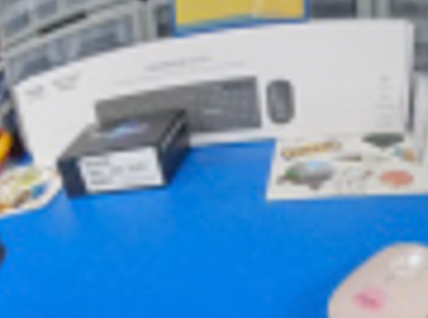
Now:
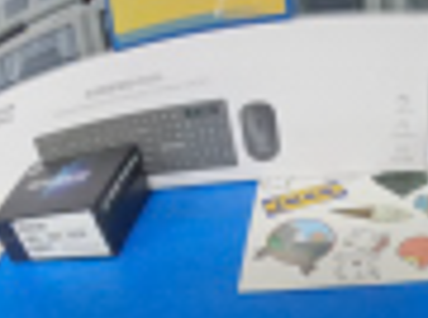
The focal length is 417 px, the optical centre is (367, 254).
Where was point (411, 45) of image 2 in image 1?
[390, 42]
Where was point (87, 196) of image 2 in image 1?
[149, 140]
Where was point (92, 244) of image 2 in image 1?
[149, 176]
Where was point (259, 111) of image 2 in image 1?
[280, 86]
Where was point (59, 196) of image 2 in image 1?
[123, 140]
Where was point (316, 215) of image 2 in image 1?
[320, 159]
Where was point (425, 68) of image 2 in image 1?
[400, 59]
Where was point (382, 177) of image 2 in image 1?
[369, 138]
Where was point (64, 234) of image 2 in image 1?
[125, 168]
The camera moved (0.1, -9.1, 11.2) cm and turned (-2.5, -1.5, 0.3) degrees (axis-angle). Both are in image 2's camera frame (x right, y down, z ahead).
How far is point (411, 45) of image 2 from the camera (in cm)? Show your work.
In image 1: (390, 42)
Lens distortion: too large to triangulate
Depth: about 28.8 cm
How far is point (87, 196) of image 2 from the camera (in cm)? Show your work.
In image 1: (149, 140)
Lens distortion: too large to triangulate
Depth: about 27.1 cm
